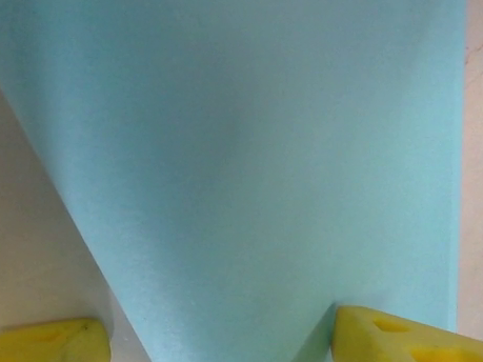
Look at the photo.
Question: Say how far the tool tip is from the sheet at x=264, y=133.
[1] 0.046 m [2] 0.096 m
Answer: [1] 0.046 m

